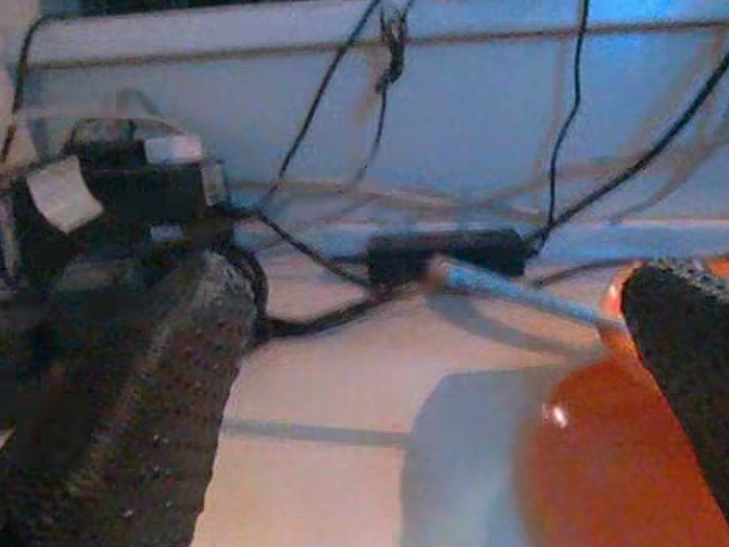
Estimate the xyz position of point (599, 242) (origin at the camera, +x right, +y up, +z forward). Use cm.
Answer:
(20.6, 2.7, 54.4)

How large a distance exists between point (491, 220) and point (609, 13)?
195 millimetres

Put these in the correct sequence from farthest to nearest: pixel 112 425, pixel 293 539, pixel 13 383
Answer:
pixel 13 383 > pixel 293 539 > pixel 112 425

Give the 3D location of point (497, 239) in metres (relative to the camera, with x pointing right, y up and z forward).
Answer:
(0.114, 0.029, 0.534)

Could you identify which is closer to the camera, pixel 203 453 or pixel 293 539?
pixel 203 453

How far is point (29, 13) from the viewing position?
2.134ft

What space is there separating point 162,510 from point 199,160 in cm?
50.3

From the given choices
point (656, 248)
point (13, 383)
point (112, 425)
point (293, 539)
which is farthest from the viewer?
point (656, 248)

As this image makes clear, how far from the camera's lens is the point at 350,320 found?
0.46 meters

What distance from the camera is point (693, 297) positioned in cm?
8.4

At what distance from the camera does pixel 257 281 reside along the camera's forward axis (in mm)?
431

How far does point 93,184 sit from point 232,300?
1.538 feet

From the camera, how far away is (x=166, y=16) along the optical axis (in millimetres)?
571

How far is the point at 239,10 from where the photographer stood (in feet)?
1.81

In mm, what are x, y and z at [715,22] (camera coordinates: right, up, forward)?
(270, 193, 464)

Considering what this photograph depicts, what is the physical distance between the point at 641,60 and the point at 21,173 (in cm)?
49.4

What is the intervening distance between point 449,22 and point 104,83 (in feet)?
1.13

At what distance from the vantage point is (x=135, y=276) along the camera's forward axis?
363 mm

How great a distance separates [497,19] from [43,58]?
0.43 meters

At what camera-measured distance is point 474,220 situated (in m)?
0.57

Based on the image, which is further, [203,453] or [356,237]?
[356,237]

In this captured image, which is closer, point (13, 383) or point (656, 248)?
point (13, 383)

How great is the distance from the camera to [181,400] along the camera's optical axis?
78mm
